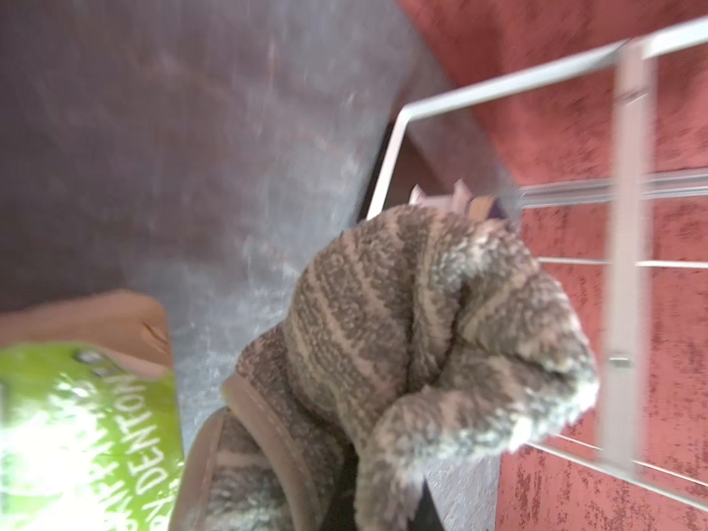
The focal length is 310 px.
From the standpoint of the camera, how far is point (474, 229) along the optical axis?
0.067 m

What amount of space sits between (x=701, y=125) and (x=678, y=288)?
25.0 cm

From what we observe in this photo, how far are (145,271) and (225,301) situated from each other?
0.128 feet

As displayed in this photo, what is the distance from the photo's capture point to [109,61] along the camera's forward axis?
0.134 m

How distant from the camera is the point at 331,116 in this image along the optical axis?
0.222 meters

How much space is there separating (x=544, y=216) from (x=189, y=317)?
2.278ft

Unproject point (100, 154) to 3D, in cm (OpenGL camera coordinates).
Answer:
(-10.1, 4.2, -13.4)

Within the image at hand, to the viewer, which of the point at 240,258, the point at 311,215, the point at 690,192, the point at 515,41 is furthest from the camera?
the point at 690,192

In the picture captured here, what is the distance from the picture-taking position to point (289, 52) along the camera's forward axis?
0.195 metres

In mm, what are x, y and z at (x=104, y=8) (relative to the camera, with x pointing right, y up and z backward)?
(-99, 97, -132)

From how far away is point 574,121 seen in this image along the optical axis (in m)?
0.420

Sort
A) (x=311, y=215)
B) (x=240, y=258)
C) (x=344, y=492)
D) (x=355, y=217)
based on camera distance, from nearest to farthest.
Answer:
(x=344, y=492), (x=240, y=258), (x=311, y=215), (x=355, y=217)

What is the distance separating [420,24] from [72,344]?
0.385 m

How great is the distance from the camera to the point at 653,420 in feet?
1.544

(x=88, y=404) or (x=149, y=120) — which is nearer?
(x=88, y=404)

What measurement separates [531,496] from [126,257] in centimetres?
73.6

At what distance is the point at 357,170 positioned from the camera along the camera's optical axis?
9.60 inches

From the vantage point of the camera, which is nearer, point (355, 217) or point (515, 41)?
point (355, 217)

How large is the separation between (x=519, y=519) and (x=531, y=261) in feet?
2.422

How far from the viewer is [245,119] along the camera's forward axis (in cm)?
17.6

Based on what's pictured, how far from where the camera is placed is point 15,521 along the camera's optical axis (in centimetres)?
10.0

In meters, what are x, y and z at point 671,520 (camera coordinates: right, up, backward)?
(0.490, -0.367, -0.440)

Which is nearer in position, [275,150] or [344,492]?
[344,492]
